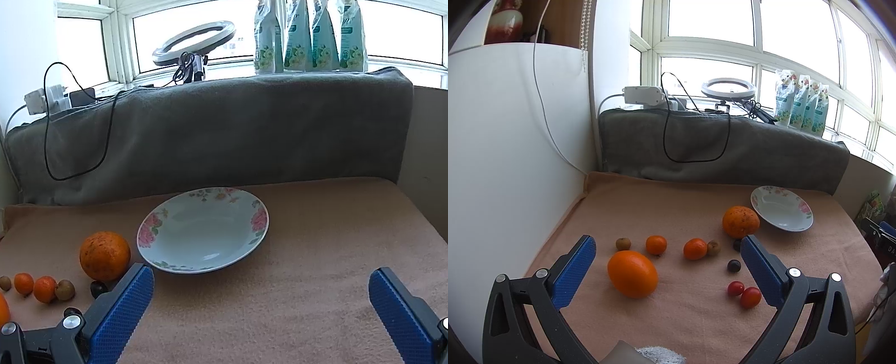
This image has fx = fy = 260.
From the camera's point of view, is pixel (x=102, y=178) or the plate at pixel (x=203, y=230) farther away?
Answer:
pixel (x=102, y=178)
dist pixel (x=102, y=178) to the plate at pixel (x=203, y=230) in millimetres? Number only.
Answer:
216
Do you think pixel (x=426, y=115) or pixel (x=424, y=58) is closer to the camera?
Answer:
pixel (x=426, y=115)
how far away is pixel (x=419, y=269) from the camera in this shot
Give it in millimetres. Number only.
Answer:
230
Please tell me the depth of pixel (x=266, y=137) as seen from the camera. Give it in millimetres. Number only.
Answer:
393
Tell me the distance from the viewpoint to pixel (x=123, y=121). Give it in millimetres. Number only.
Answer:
399
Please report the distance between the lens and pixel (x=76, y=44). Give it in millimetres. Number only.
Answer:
803
